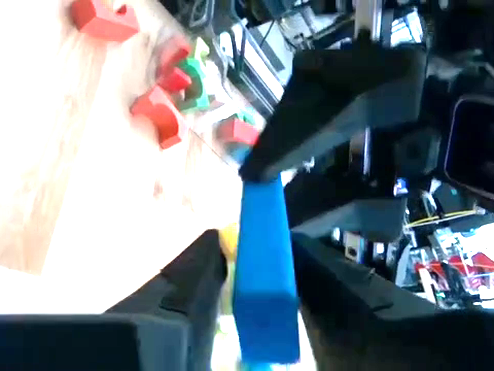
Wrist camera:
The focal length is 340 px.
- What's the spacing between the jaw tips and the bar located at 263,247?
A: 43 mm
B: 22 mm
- B
